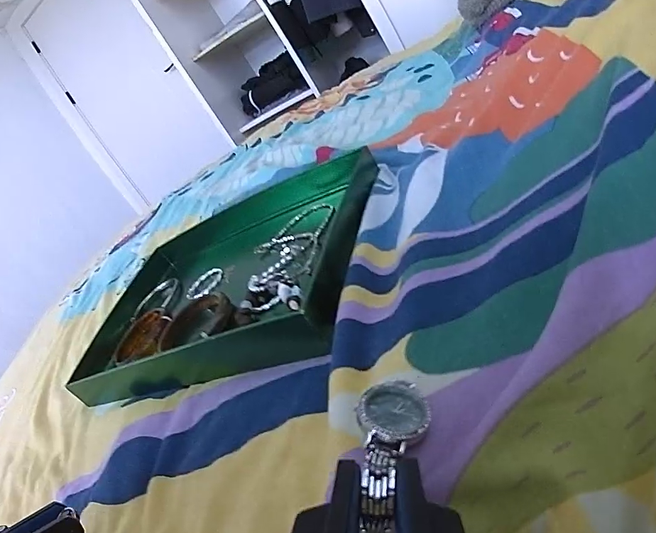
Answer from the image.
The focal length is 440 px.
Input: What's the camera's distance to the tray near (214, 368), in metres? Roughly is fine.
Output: around 0.27 metres
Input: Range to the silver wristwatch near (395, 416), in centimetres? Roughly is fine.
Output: around 15 centimetres
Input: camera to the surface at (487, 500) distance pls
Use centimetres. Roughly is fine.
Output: around 12 centimetres
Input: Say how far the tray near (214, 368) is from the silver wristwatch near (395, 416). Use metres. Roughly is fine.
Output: around 0.16 metres
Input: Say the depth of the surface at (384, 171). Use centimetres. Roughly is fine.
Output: around 34 centimetres
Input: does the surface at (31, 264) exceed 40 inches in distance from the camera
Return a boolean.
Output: true
